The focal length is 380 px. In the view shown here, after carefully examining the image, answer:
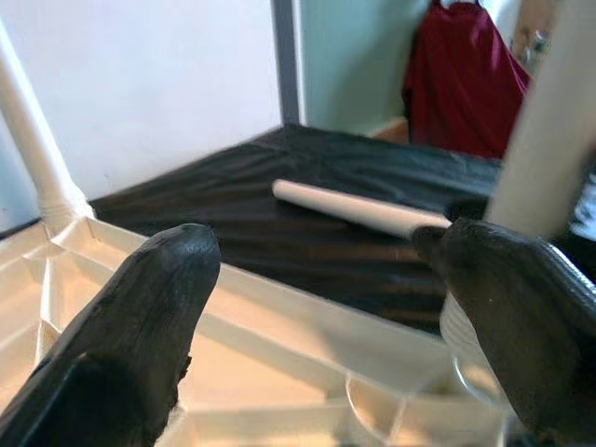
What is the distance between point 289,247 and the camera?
1.465 feet

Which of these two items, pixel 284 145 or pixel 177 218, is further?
pixel 284 145

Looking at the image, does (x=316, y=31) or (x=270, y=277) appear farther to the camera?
(x=316, y=31)

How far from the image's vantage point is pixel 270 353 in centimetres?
28.2

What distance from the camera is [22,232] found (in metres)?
0.435

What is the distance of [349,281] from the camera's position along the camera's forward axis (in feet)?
1.269

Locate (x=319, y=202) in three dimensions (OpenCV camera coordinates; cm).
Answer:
(1.9, -2.7, 52.0)

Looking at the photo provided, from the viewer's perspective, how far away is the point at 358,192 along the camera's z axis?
56.5cm

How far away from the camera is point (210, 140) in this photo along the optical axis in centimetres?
74.7

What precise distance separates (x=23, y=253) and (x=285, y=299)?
313 mm

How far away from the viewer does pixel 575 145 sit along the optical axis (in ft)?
0.537

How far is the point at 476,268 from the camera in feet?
0.269

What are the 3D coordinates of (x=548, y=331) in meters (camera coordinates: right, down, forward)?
(0.040, 0.018, 0.063)

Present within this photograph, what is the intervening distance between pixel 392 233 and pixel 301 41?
58.3 centimetres

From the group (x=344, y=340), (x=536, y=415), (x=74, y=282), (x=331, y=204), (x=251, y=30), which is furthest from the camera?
(x=251, y=30)

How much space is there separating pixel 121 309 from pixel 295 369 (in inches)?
8.96

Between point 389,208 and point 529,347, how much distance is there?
1.387 ft

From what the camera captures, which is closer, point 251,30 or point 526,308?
point 526,308

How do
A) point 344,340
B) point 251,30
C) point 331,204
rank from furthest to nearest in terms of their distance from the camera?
point 251,30 > point 331,204 > point 344,340

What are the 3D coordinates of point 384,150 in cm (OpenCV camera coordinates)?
(15.3, -14.1, 74.4)

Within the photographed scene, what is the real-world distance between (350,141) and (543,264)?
0.743m

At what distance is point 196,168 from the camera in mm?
689
